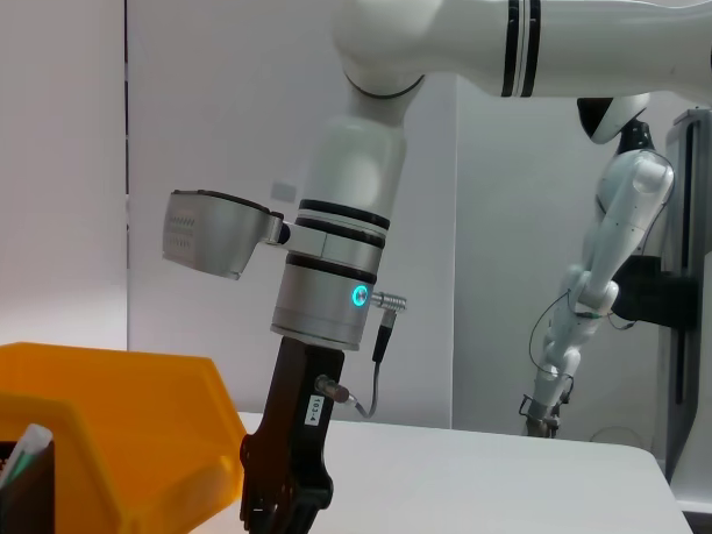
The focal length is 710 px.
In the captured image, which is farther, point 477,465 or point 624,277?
point 624,277

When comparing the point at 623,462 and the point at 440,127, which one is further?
the point at 440,127

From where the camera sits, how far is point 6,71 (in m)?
0.662

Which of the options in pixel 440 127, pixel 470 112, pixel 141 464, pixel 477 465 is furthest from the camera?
pixel 470 112

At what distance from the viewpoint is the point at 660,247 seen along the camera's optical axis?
194.8 cm

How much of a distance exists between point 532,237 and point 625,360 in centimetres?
54.7

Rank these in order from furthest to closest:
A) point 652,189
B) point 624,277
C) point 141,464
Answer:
point 624,277
point 652,189
point 141,464

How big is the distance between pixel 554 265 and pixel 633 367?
45.8cm

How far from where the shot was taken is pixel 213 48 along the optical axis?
836 mm

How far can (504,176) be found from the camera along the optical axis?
265.7cm

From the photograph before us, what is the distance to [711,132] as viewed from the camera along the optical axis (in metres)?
1.764

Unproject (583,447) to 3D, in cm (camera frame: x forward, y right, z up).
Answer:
(70.7, 22.5, -17.9)

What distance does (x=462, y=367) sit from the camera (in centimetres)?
270.4

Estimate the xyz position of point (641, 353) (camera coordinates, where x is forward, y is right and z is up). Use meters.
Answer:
(2.405, 0.960, -0.290)

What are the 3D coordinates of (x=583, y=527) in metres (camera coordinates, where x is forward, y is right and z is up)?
(0.520, 0.165, -0.190)

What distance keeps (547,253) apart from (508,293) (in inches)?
8.10

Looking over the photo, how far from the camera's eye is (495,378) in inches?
105.72

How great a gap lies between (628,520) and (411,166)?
0.427 m

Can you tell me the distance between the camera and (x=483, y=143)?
8.735ft

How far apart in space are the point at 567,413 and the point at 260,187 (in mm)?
1915

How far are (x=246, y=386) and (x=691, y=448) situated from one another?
1.374 m

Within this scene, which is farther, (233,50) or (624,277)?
(624,277)

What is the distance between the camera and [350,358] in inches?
32.44
